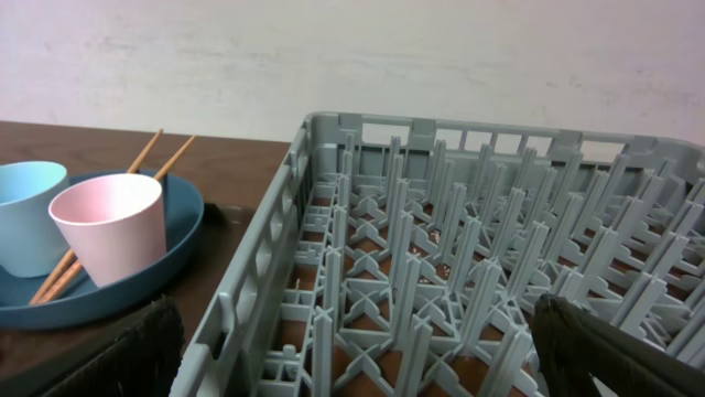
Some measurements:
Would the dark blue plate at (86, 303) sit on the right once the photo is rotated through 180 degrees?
Yes.
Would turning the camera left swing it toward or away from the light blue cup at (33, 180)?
Toward.
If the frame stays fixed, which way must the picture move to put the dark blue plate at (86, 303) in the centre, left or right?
Right.
